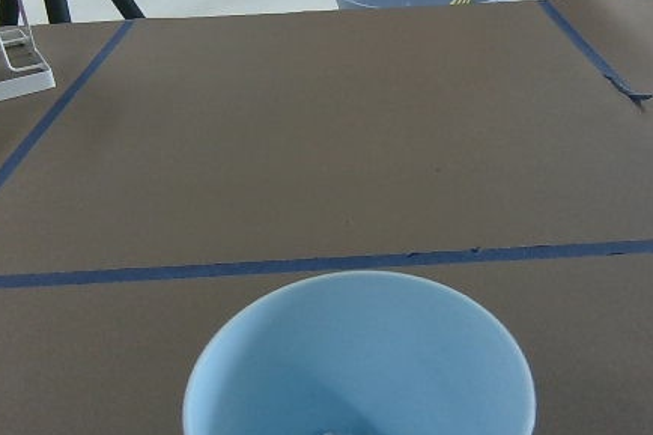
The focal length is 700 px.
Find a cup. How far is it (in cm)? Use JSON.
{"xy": [393, 357], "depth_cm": 20.4}
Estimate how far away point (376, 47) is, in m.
0.586
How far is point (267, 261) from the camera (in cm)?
33.5
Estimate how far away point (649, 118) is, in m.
0.452
